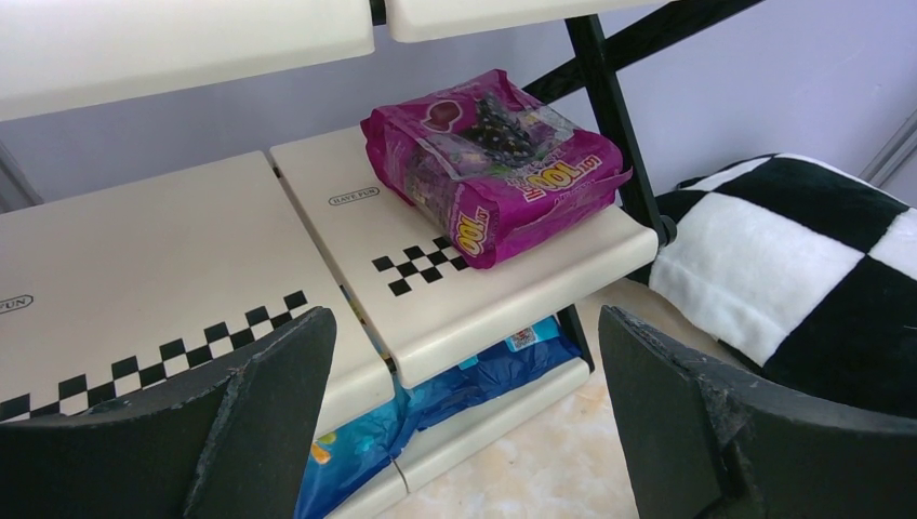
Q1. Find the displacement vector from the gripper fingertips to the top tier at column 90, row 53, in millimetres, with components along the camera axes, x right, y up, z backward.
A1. [-79, 63, 52]

